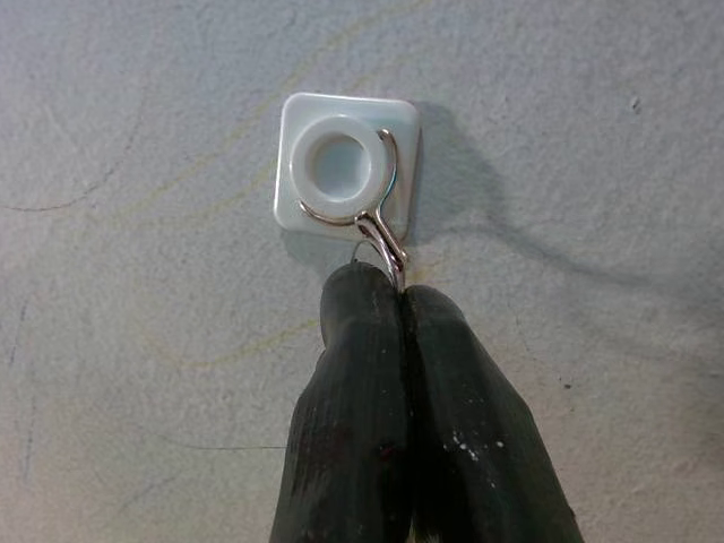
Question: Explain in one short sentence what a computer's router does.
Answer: A router passes data between networks, such as between a home network and the internet.

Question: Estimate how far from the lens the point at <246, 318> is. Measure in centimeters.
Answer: 16.1

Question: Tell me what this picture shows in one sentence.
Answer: Two dark gripper fingers hold a silver metal ring and clasp by a white square mount with a round centre on a pale, scribbled surface.

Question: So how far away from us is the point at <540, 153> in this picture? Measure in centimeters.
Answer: 13.2

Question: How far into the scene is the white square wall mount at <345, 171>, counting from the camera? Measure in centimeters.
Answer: 13.9

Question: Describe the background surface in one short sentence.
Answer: It is a pale, textured surface with faint coloured scribbles on it.

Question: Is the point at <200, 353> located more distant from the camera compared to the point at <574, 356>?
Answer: yes

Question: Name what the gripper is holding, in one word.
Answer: Keyring

